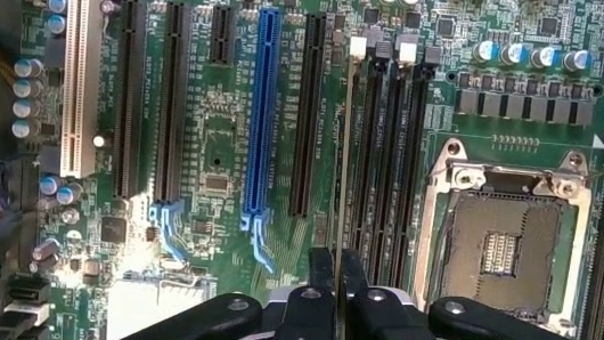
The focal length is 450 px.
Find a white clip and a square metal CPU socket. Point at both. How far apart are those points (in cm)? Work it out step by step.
White clip: pixel (359, 47), depth ≈ 18.4 cm
Square metal CPU socket: pixel (502, 236), depth ≈ 20.7 cm
Offset across the image ≈ 10.8 cm
Depth offset = 20.7 - 18.4 = 2.3 cm
Total distance = √(offset across the image² + depth offset²) = √(10.8² + 2.3²) = 11.0 cm
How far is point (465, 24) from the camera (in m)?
0.20
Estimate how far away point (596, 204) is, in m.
0.21
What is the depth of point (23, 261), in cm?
20.5
